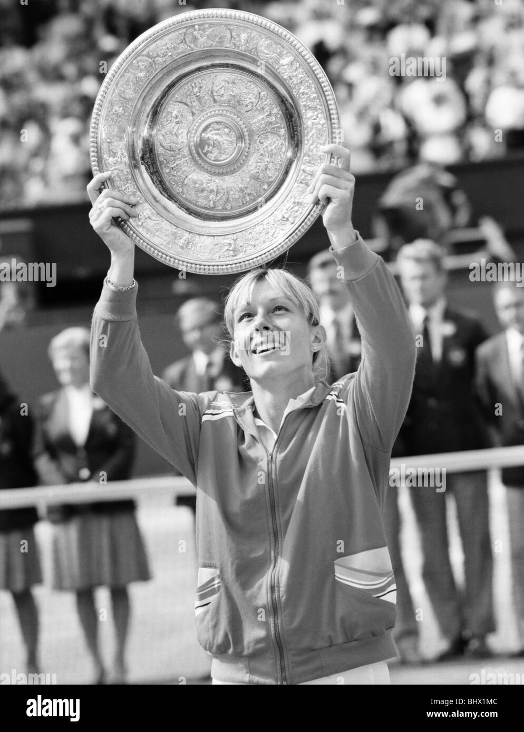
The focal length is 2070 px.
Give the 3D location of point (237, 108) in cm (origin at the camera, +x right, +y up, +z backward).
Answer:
(-6, 62, -497)

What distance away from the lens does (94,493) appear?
29.3ft

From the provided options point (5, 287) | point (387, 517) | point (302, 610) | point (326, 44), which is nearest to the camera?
point (302, 610)

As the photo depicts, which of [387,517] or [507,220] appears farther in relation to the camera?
[507,220]

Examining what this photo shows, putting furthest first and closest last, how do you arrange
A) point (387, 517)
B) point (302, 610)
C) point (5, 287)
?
point (5, 287), point (387, 517), point (302, 610)

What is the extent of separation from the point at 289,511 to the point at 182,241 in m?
0.75

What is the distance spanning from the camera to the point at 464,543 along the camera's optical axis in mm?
8758

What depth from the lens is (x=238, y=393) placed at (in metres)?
4.96

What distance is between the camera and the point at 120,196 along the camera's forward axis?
4.51 m

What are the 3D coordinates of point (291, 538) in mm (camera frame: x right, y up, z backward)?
(61, -357, -4262)

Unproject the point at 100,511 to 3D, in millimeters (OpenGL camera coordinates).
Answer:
(-711, -643, -9125)

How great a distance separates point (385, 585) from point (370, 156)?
9699 millimetres

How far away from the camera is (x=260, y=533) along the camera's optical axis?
4340 mm

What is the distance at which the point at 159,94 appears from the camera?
490 cm

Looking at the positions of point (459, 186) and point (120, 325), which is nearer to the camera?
point (120, 325)

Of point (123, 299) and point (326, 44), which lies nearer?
point (123, 299)

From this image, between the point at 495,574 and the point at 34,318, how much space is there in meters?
4.31

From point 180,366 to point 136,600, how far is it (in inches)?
50.1

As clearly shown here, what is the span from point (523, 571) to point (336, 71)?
732 cm

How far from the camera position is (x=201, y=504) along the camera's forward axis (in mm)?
4449

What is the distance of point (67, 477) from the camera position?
371 inches

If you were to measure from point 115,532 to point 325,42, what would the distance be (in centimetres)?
741

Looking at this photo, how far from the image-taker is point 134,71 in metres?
4.78
